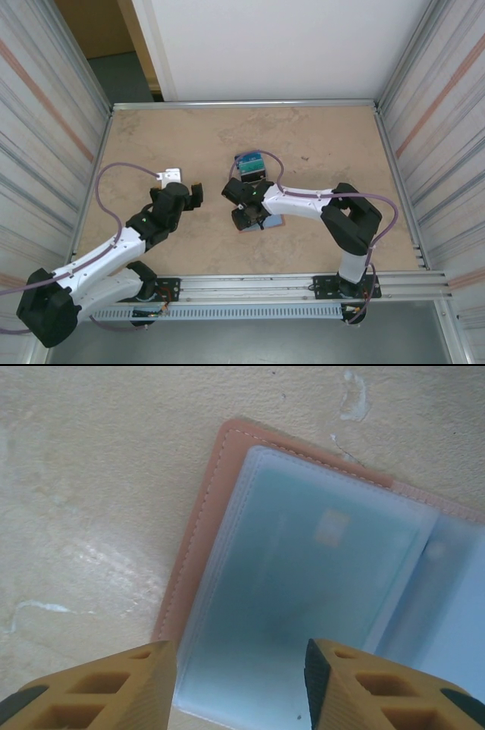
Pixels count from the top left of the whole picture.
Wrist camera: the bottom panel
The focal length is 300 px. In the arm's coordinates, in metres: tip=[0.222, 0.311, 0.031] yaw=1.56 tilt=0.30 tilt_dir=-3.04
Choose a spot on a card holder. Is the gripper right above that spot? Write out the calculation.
Card holder: pixel (198, 556)
Spot straight below the gripper: (244, 636)
Gap right in the image ≈ -0.016 m
Gap up in the image ≈ 0.028 m
Image right, in the arm's axes = (cos(yaw), sin(yaw)) = (cos(1.56), sin(1.56)) = (0.011, 1.000)
Image up, in the arm's axes = (-sin(yaw), cos(yaw)) = (-1.000, 0.011)
Move = gap right × image right + gap up × image up = -0.016 × (0.011, 1.000) + 0.028 × (-1.000, 0.011) = (-0.028, -0.016) m
New position = tip + move = (0.222, 0.311) + (-0.028, -0.016) = (0.194, 0.295) m
Length of the move = √((-0.028)² + (-0.016)²) = 0.032 m
Lined up (within 0.02 m)? 0.032 ≥ 0.02, so no
